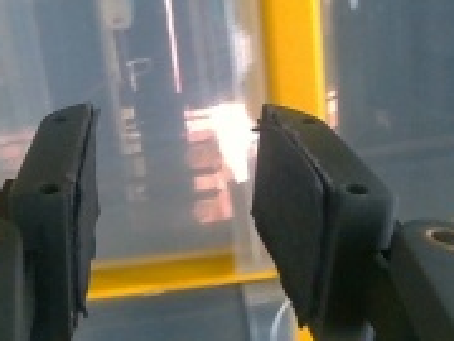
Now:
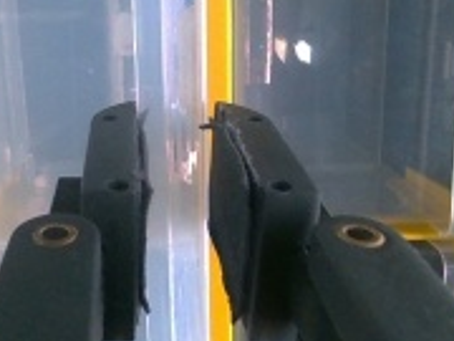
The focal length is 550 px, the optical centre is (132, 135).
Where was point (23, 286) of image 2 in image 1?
on the gripper
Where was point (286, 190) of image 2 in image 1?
on the gripper
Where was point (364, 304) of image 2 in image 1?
on the gripper
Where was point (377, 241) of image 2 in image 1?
on the gripper
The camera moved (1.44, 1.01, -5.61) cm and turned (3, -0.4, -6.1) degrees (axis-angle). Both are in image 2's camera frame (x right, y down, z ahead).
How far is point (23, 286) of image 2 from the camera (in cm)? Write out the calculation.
In image 1: it moves with the camera, so can't triangulate
Depth ~ 6.2 cm
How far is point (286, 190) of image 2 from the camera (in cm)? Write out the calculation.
In image 1: it moves with the camera, so can't triangulate
Depth ~ 8.0 cm
